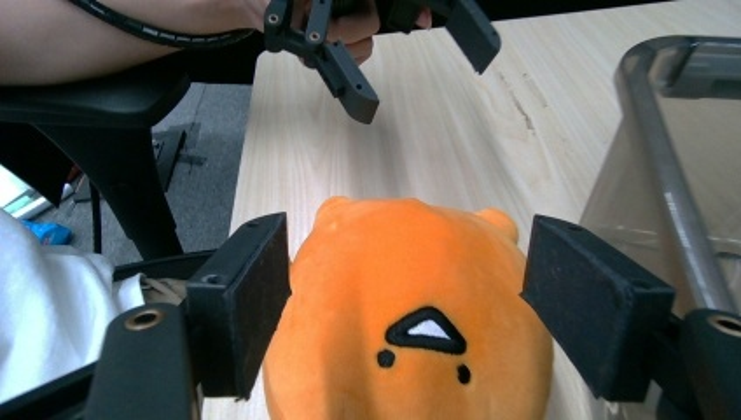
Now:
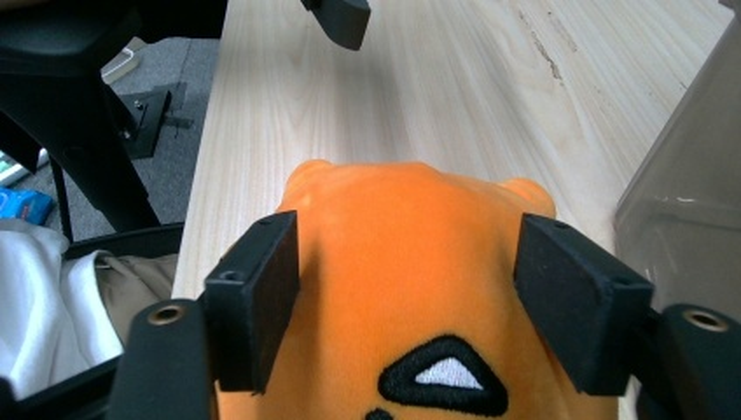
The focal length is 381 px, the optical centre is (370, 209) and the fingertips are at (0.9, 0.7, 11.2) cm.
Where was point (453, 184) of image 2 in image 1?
[437, 213]
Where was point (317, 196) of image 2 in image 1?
[341, 223]
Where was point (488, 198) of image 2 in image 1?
[464, 223]
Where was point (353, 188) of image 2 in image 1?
[367, 216]
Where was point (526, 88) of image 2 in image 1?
[505, 137]
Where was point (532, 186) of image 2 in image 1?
[500, 214]
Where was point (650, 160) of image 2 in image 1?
[592, 197]
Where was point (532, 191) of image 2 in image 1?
[499, 218]
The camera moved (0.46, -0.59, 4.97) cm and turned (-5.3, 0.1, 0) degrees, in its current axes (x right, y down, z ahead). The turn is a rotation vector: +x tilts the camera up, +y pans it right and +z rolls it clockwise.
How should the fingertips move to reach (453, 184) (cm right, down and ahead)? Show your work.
Match in image 1: (437, 213)
Lens distortion: small, but the point shifts too little to triangulate reliably
Depth by eye ≈ 9.8 cm
Right of the camera = (x - centre x) * depth / focal length = (453 - 370) * 9.8 / 381 = 2.1 cm
Down from the camera = (y - centre y) * depth / focal length = (184 - 209) * 9.8 / 381 = -0.6 cm
From the fingertips = (right, down, depth) - fingertips = (2.1, -0.6, 9.8) - (0.9, 0.7, 11.2) = (1.2, -1.3, -1.4) cm
Is that point where the fingertips would close? maybe
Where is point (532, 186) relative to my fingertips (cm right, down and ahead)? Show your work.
Match in image 1: (500, 214)
Lens distortion: small
Corrected for the turn = (500, 214) rotated by (5.3, -0.1, 0) degrees = (500, 179)
Disparity in x = 500 - 532 = -32 px
Pixels from centre = 500 - 370 = 130 px
Depth = (focal length * move right - pixels from centre * move ahead) / disparity = (381 * 0.46 - 130 * 4.97) / (-32) = (175.26 - 646.1) / (-32) = -470.84 / (-32) = 14.7 cm
Right of the camera = (x - centre x) * depth / focal length = (532 - 370) * 14.7 / 381 = 6.3 cm
Down from the camera = (y - centre y) * depth / focal length = (186 - 209) * 14.7 / 381 = -0.9 cm
From the fingertips = (right, down, depth) - fingertips = (6.3, -0.9, 14.7) - (0.9, 0.7, 11.2) = (5.4, -1.6, 3.5) cm
Is that point where the fingertips would close? no
